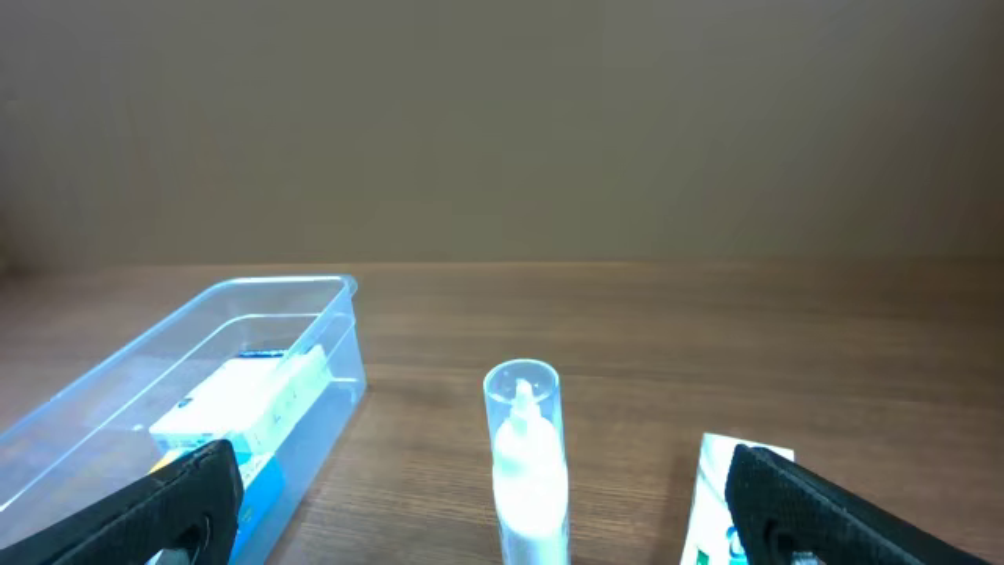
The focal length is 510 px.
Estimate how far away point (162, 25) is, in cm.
58.8
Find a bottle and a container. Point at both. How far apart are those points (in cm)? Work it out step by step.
Bottle: at (521, 382), depth ≈ 19.4 cm
Container: at (82, 448), depth ≈ 30.5 cm
Difference across the image ≈ 26.8 cm
Depth difference = 30.5 − 19.4 = 11.1 cm
Straight-line distance = √(difference across the image² + depth difference²) = √(26.8² + 11.1²) = 29.0 cm
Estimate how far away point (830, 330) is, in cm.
43.1
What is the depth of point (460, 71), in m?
0.538
